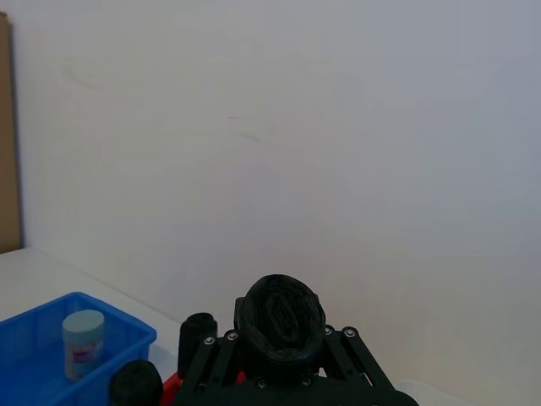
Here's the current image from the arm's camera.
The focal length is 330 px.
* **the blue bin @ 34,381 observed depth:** 17.2 in.
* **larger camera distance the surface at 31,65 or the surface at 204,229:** The surface at 31,65.
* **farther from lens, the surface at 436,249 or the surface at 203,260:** The surface at 203,260.
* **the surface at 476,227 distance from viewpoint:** 14.0 in.
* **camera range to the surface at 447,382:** 15.6 in.
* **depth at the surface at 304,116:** 16.9 in.
